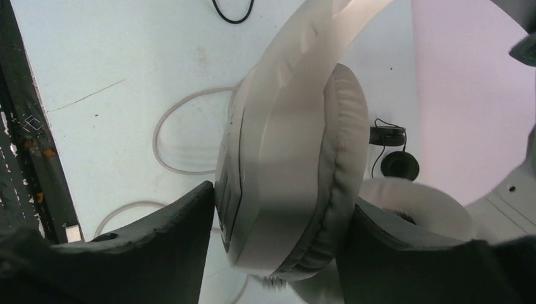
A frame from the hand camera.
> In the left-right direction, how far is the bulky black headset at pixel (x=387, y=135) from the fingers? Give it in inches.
8.5 inches to the right.
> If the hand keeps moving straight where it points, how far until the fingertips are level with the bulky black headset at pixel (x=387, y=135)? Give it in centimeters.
25.6 centimeters.
